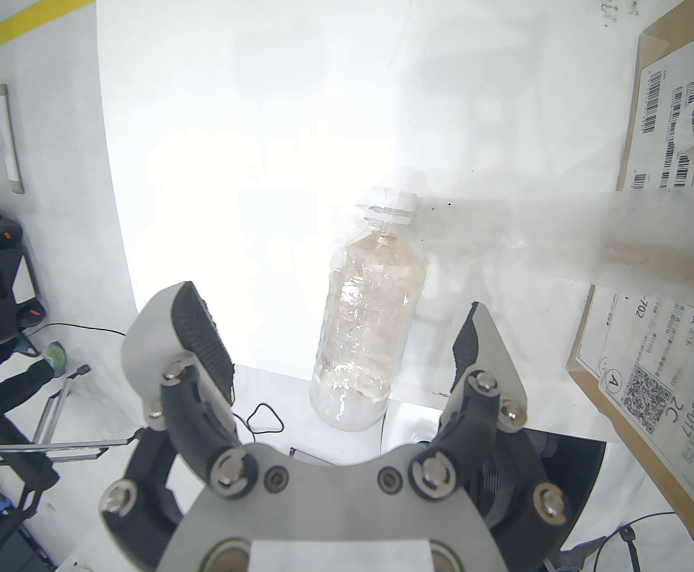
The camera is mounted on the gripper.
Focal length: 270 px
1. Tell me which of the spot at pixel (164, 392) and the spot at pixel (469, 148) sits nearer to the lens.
spot at pixel (164, 392)
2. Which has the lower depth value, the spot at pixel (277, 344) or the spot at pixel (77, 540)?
spot at pixel (277, 344)
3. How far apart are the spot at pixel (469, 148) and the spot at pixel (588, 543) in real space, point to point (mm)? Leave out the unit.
1005
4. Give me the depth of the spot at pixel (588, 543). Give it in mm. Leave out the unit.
594
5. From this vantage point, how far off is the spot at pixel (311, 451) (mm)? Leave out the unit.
1164
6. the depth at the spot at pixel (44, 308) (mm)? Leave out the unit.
1247
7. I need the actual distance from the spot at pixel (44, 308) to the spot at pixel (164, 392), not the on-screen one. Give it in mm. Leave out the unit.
1947
